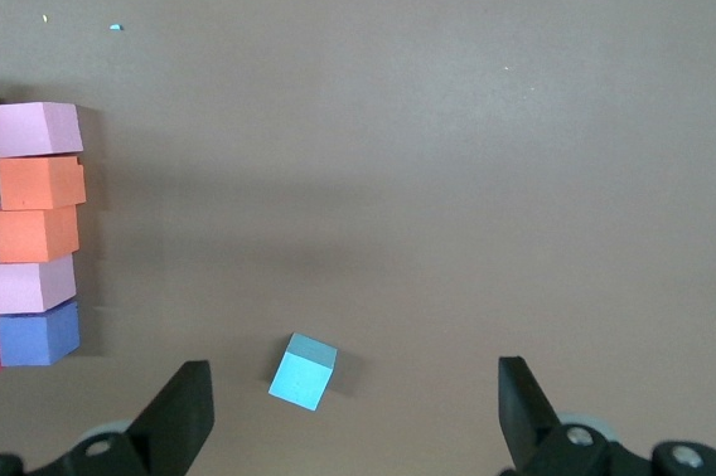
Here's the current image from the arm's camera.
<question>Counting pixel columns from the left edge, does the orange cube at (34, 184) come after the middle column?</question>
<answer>no</answer>
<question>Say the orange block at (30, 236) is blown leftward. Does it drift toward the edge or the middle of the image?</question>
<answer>the edge</answer>
